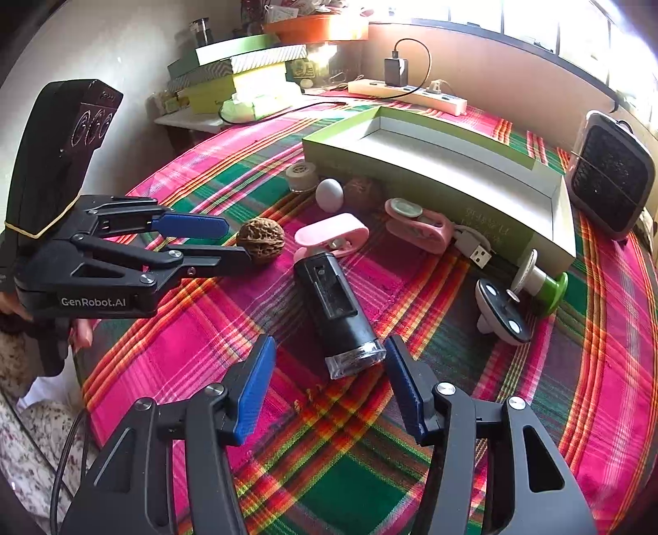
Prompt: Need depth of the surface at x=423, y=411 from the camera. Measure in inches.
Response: Around 2.7in.

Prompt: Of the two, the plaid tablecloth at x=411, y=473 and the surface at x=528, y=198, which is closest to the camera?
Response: The plaid tablecloth at x=411, y=473.

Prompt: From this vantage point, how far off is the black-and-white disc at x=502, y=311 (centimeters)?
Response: Around 10.7cm.

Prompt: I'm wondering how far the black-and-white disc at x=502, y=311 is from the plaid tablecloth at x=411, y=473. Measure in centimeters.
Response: Around 9.2cm.

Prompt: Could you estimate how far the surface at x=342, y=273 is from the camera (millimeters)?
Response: Around 134mm.

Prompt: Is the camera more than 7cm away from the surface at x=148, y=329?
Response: Yes.

